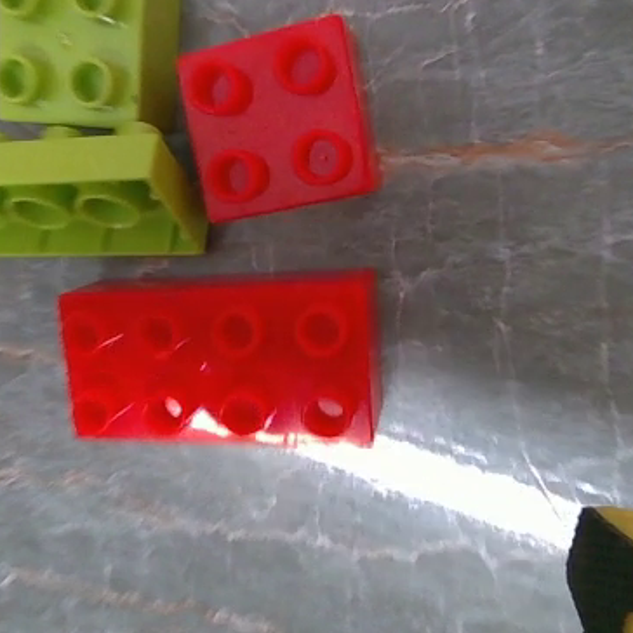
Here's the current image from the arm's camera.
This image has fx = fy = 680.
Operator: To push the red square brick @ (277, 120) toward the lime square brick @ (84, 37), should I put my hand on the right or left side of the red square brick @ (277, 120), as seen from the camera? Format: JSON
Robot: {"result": "right"}
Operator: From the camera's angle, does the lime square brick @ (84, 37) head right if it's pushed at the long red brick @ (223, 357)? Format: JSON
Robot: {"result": "yes"}
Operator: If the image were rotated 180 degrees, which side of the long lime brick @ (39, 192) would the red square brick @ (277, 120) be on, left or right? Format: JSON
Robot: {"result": "left"}
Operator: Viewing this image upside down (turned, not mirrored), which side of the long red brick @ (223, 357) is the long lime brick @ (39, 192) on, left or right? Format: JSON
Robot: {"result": "right"}
